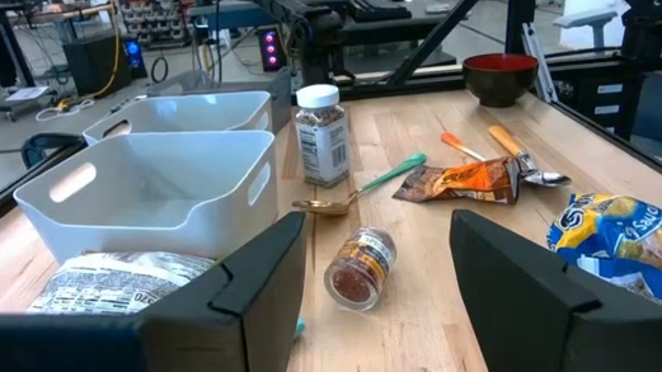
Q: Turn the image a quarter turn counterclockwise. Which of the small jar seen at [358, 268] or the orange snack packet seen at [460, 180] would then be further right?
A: the small jar
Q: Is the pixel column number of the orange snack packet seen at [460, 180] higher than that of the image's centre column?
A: yes
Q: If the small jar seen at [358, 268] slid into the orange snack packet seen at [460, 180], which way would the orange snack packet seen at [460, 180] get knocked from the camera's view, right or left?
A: right
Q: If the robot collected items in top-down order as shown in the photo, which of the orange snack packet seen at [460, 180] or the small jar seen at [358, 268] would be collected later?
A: the small jar
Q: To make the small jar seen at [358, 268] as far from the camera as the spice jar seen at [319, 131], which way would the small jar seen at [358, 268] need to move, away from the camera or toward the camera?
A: away from the camera
